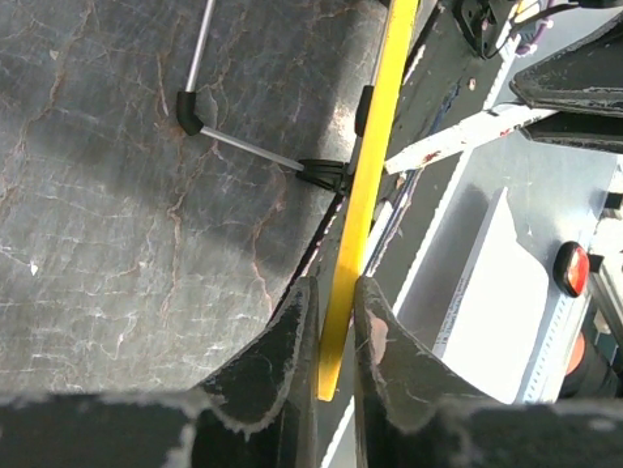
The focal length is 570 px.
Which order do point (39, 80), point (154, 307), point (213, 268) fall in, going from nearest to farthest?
point (39, 80) → point (154, 307) → point (213, 268)

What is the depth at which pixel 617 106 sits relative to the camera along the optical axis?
16.2cm

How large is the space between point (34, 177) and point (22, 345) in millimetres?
85

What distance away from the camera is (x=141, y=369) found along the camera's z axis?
341 mm

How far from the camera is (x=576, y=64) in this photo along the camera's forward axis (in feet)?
0.57

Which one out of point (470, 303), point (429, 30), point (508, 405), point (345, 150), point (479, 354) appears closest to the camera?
point (508, 405)

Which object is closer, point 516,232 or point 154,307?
point 154,307

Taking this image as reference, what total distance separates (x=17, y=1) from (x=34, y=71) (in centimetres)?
3.1

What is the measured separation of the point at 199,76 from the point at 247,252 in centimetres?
11.8

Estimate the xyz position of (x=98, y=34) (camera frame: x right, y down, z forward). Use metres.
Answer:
(-0.109, -0.103, 0.293)

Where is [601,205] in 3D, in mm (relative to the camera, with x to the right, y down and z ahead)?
(448, -43, 844)

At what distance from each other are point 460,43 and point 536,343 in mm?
390

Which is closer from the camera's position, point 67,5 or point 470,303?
point 67,5

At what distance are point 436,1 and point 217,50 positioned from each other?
24.2 centimetres

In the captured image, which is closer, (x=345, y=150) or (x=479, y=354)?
(x=345, y=150)

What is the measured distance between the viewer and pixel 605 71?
168mm

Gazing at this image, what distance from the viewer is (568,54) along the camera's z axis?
6.91 inches

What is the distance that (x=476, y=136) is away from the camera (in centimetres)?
18.1

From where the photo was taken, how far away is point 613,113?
0.538ft

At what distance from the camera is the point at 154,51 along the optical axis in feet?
1.03

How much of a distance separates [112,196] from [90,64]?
70mm

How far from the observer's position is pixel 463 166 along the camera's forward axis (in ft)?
1.81

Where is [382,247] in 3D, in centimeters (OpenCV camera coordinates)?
(6.0, 1.1, 48.0)
